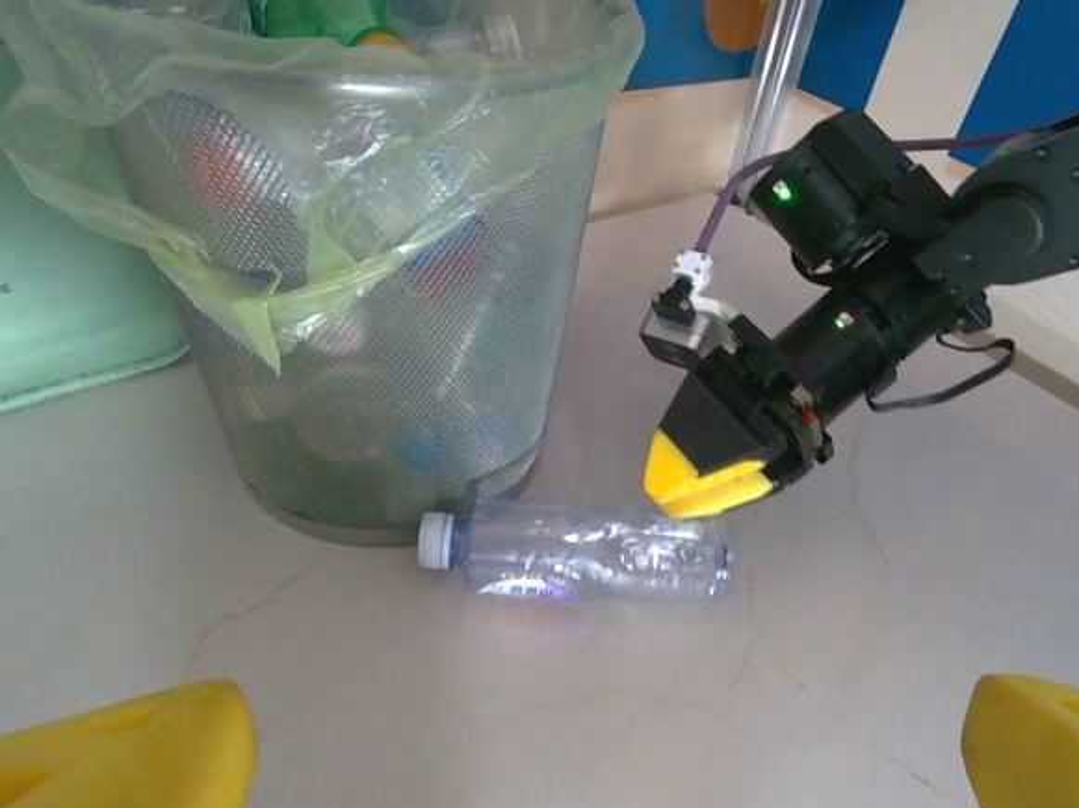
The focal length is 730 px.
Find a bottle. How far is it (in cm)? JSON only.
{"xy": [517, 548], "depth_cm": 42.1}
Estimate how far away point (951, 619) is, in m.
0.467
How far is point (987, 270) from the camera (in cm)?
32.8
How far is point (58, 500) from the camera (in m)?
0.443
